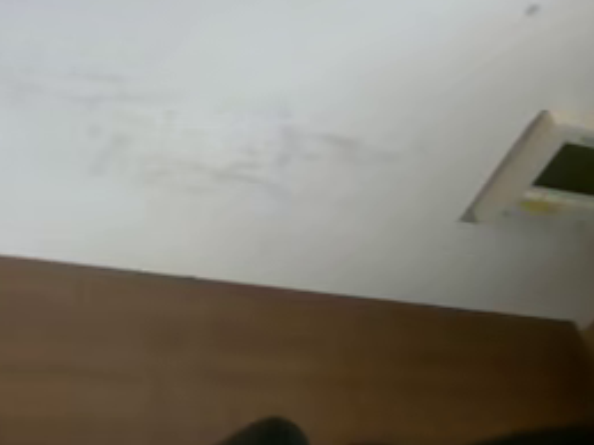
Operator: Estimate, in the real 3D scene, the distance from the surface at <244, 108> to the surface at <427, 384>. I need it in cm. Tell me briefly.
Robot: ~32.7 centimetres
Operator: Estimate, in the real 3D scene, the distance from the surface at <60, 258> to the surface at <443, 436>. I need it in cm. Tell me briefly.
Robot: ~37.6 centimetres
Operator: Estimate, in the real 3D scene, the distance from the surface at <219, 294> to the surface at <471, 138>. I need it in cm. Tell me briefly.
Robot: ~26.5 centimetres
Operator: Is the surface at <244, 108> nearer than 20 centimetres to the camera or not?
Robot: no
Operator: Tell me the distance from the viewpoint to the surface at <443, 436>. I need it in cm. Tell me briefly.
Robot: Maybe 67.1 centimetres.
